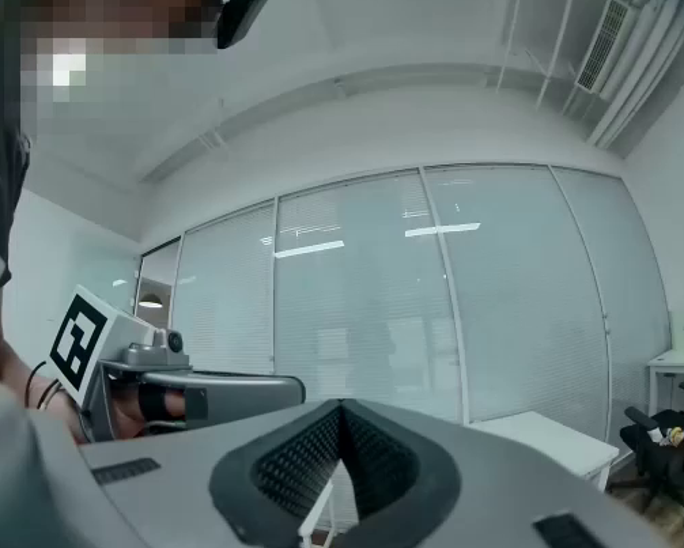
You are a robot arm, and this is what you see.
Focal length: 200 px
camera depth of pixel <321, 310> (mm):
1150
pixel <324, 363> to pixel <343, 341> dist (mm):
161
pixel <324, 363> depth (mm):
1053
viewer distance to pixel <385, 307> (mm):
1080
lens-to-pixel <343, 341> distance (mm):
1069
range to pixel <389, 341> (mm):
1020
